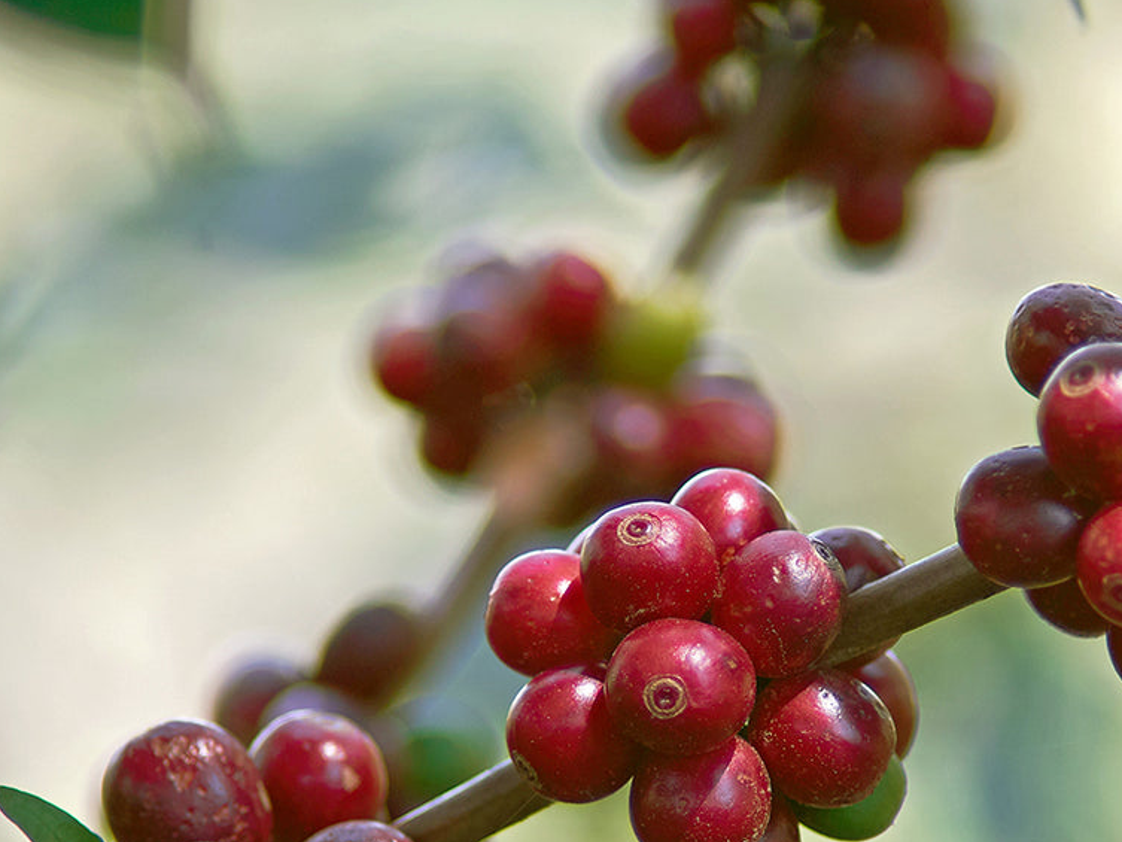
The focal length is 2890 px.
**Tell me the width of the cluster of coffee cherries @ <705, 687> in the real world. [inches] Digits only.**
1.4

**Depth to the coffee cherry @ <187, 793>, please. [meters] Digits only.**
0.263

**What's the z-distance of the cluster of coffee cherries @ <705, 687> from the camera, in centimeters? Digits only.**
23.9

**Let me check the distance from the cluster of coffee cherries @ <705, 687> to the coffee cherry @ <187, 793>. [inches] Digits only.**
2.1

